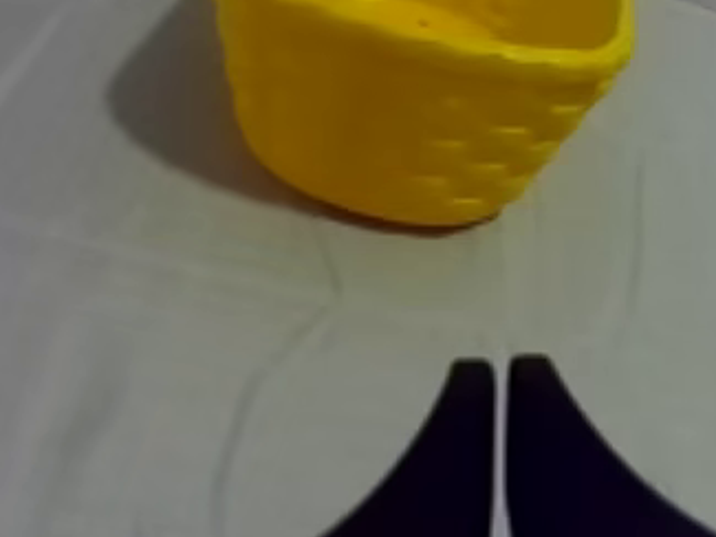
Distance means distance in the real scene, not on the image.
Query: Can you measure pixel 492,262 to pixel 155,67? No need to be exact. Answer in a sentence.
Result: My estimate is 9 in.
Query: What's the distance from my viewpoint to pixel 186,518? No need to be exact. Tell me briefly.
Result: About 12 in.
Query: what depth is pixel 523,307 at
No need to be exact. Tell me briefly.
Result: 16 in, roughly.
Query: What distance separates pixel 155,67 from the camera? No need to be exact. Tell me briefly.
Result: Depth: 19 in.
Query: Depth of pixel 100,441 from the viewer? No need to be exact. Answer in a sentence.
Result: The camera is 12 in from pixel 100,441.
